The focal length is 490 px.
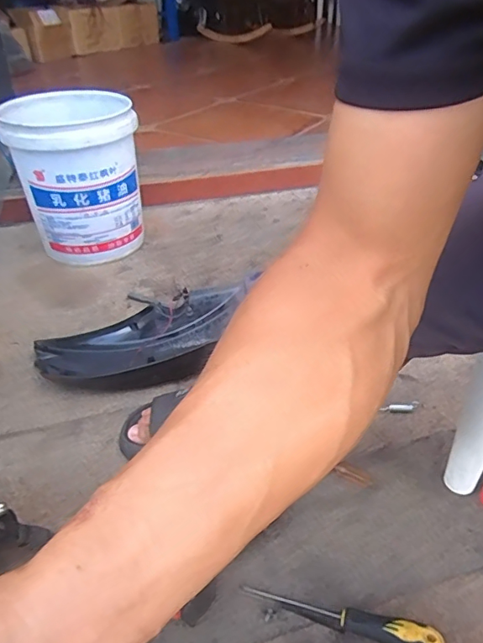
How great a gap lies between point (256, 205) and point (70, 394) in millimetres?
838

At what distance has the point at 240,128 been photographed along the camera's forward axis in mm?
1678

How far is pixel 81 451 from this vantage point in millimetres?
752

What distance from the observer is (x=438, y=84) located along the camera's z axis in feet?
0.67

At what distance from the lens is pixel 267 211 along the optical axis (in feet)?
4.60

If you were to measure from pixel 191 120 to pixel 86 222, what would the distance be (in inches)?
31.59

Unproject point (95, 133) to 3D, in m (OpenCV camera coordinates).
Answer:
(-0.298, -0.386, 1.018)

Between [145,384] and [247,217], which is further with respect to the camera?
[247,217]

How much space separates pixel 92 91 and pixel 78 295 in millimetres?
509

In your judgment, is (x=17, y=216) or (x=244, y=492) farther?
(x=17, y=216)

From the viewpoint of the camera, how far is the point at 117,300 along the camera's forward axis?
1.07m

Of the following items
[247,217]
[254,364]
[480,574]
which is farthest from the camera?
[247,217]

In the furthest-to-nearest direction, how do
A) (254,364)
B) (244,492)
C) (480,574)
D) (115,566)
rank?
(480,574) → (254,364) → (244,492) → (115,566)

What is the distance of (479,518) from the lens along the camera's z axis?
0.64 meters

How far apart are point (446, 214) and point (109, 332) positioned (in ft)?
2.48

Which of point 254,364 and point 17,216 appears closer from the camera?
point 254,364

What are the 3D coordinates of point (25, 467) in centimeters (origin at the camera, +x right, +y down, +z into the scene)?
(-32.2, 21.8, 72.8)

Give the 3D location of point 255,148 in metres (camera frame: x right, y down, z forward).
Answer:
(0.047, -0.546, 1.559)

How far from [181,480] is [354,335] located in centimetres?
10.9

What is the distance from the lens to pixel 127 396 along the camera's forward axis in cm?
84.3

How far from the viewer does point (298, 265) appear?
0.26m

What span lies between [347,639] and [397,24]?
578mm

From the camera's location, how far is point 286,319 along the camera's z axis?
0.792ft
